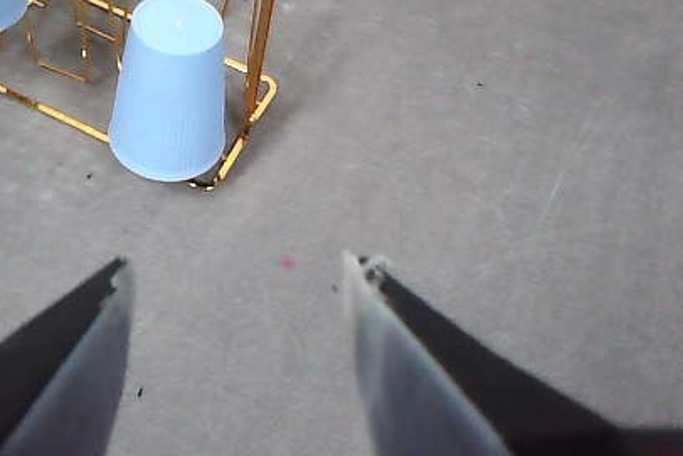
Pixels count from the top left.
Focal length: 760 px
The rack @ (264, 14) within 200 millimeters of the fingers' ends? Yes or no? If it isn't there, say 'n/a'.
no
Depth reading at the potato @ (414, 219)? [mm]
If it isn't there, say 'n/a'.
n/a
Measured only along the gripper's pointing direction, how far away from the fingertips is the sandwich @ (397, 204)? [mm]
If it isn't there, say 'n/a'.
n/a
